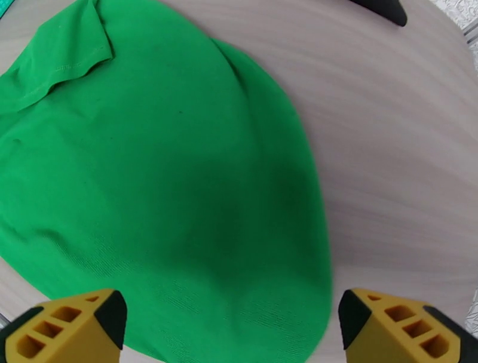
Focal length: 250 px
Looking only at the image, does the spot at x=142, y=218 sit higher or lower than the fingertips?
higher
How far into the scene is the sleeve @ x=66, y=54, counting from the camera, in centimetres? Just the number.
18.6
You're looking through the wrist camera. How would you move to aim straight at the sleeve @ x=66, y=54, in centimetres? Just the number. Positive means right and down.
-18.0, -12.1
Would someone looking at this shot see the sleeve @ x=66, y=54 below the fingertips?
no
